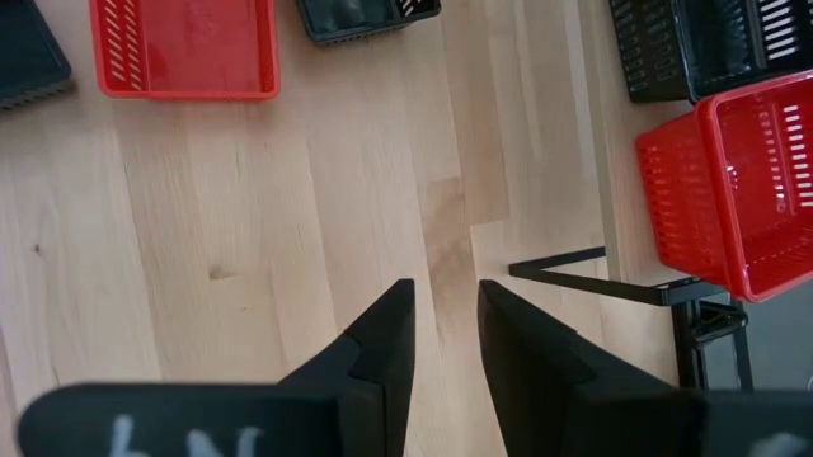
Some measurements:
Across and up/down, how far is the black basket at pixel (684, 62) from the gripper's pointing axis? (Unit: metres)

The sideways and vertical offset from the gripper's axis to the black basket at pixel (684, 62) is 0.151 metres right and 0.063 metres up.

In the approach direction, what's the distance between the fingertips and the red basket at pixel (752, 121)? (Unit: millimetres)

The axial distance from the jaws to the red basket at pixel (752, 121) is 217 millimetres.

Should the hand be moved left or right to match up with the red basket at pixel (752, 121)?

In this image, the red basket at pixel (752, 121) sits on the gripper's right.

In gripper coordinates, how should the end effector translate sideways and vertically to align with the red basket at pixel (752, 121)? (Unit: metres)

The in-plane displacement from the gripper axis to the red basket at pixel (752, 121) amounts to 0.247 metres right and 0.025 metres up.

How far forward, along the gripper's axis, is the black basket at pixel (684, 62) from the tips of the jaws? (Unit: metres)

The approach-axis offset between the TCP and the black basket at pixel (684, 62) is 0.160 metres.

